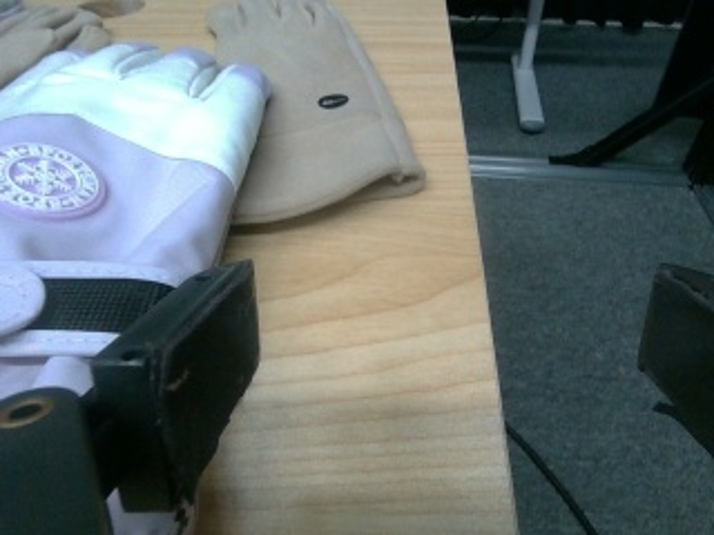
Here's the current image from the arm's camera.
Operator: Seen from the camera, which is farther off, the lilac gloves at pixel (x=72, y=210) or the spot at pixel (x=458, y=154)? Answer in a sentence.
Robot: Of the lilac gloves at pixel (x=72, y=210) and the spot at pixel (x=458, y=154), the one with the larger depth is the spot at pixel (x=458, y=154).
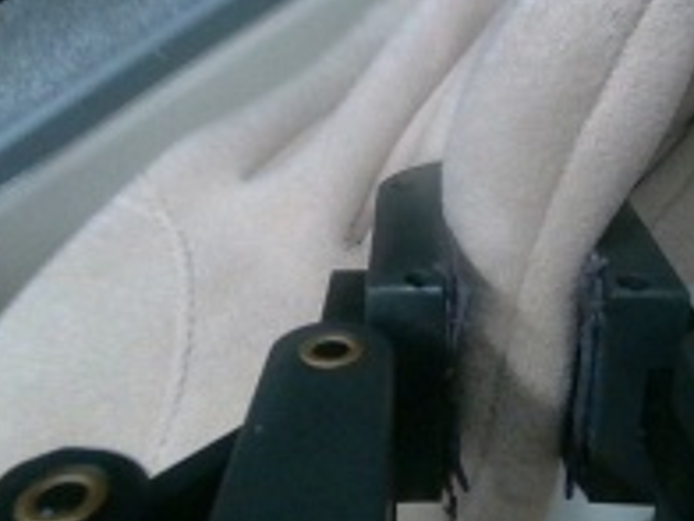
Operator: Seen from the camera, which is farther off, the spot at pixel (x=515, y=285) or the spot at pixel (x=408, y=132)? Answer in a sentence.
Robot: Of the spot at pixel (x=515, y=285) and the spot at pixel (x=408, y=132), the one with the larger depth is the spot at pixel (x=408, y=132).
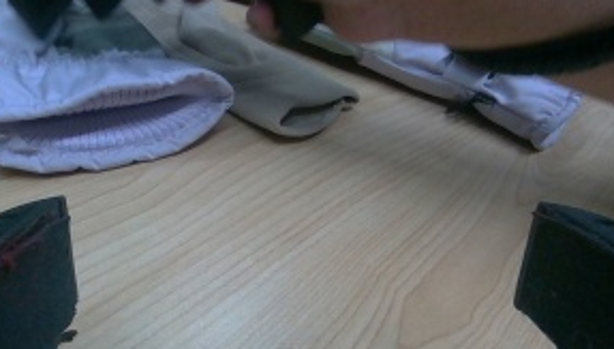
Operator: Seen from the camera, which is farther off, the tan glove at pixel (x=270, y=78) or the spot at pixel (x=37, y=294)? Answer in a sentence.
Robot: Of the tan glove at pixel (x=270, y=78) and the spot at pixel (x=37, y=294), the one with the larger depth is the tan glove at pixel (x=270, y=78).
